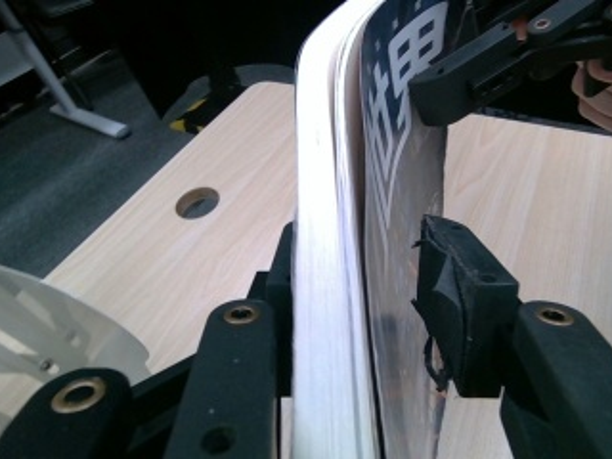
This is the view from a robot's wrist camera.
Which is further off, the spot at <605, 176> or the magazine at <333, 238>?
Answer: the spot at <605, 176>
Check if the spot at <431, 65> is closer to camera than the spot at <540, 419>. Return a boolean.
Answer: false
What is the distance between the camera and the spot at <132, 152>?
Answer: 170.9 centimetres
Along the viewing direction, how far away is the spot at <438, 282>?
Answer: 8.6 centimetres
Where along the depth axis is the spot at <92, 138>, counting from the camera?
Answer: 183.7 centimetres
